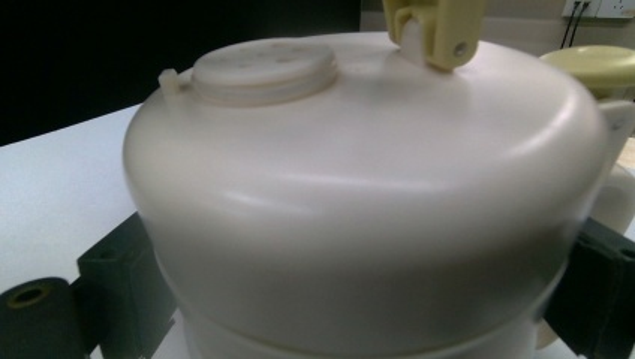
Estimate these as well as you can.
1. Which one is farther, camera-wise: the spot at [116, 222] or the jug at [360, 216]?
the spot at [116, 222]
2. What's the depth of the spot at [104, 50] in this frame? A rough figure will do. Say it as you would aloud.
six hundred nineteen millimetres
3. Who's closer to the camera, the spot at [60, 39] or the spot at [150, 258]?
the spot at [150, 258]
